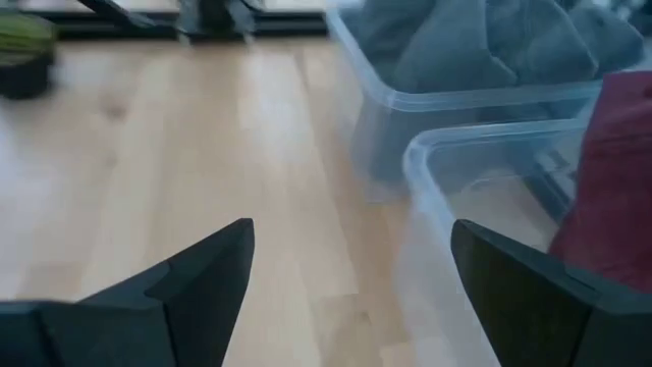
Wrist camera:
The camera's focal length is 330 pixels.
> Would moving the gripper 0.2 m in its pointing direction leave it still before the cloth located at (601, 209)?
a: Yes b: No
b
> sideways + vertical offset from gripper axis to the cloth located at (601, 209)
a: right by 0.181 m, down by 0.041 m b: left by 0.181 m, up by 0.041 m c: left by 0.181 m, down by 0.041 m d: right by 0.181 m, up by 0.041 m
a
